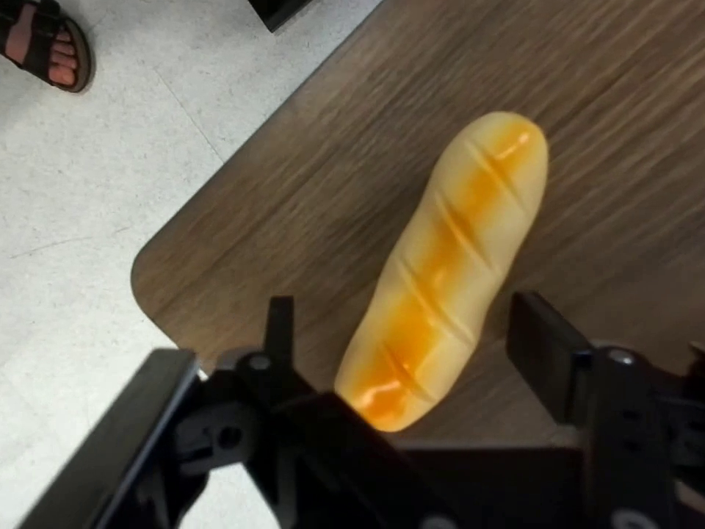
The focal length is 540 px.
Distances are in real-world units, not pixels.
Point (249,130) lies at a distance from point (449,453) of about 0.772 m.
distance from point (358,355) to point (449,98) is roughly 0.082 m
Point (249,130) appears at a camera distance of 0.810 m.
